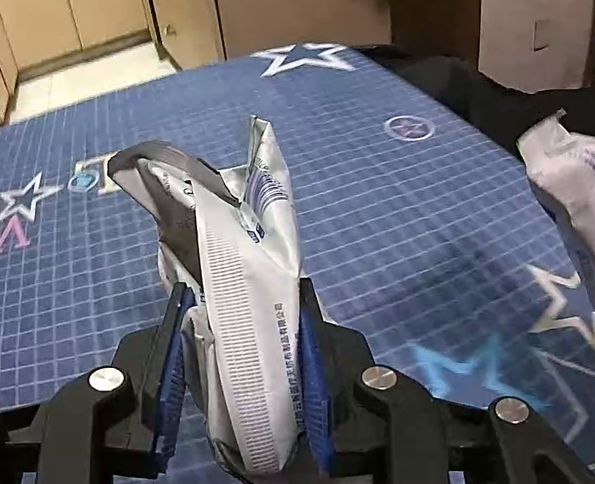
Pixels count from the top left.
Query: I wonder if the spot at (157, 192) is further away from the camera than the spot at (538, 311).
Result: No
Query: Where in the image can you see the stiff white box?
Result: Not in view
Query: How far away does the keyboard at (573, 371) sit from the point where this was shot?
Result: No keyboard in this image
Query: Going by depth from the camera, is the blue grid-patterned cloth at (65, 285) the nearer one relative to the spot at (119, 23)?
Result: Yes
